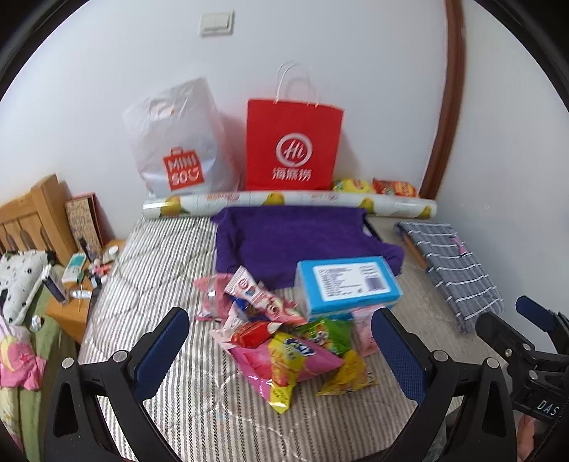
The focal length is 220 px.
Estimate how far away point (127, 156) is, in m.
0.516
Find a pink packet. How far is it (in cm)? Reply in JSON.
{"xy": [279, 310], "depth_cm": 28.1}
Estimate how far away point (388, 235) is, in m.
0.526
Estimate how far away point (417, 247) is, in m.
0.455
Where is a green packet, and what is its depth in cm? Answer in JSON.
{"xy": [333, 334], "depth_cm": 26.0}
